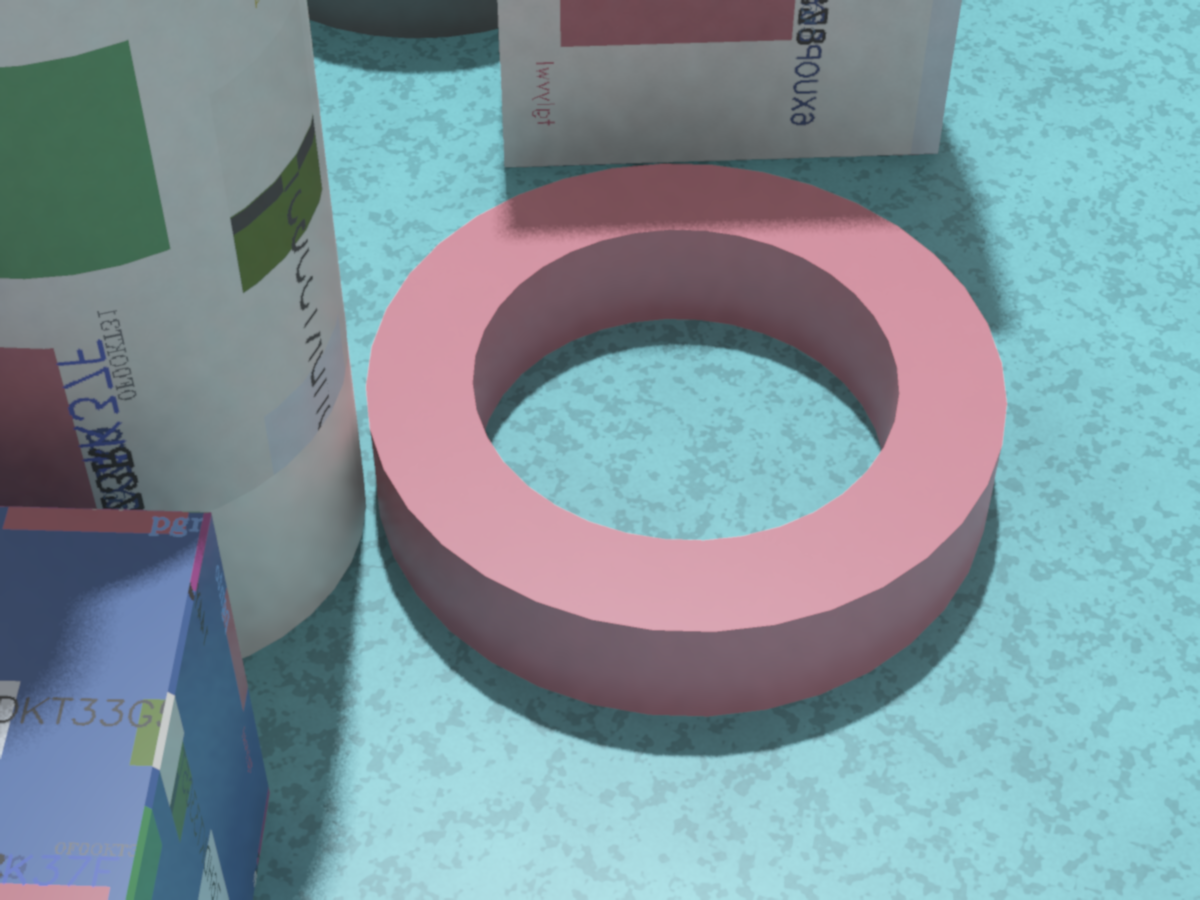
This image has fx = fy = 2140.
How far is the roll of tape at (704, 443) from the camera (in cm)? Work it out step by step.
True span: about 11.0 cm
Endpoints: (367, 395), (993, 484)
Apparent span = sqrt((993 - 367)^2 + (484 - 395)^2) = 632 px
Distance from the camera = focal length * true span / apparent span = 2140 * 11.0 / 632 = 37.2 cm
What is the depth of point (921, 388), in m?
0.379
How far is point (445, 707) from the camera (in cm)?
36.3
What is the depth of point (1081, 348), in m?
0.420
